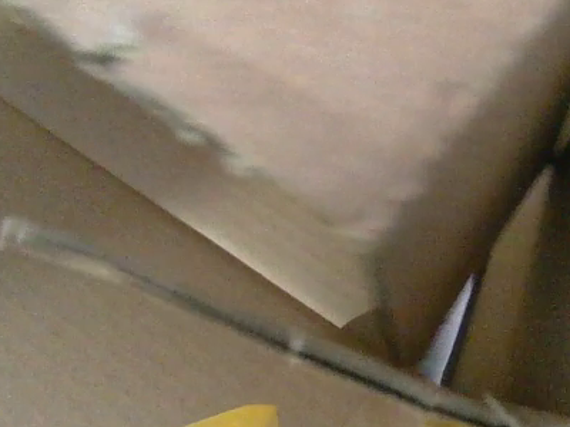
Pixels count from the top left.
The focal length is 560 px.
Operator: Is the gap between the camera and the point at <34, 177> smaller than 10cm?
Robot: no
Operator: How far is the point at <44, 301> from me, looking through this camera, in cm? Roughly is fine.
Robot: The depth is 21cm.
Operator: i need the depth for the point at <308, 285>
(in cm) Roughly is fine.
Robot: That's 21cm.
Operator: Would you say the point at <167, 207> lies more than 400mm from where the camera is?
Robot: no
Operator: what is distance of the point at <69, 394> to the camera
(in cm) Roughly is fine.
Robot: About 19cm.
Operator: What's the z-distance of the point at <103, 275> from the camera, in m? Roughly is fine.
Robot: Roughly 0.21m.
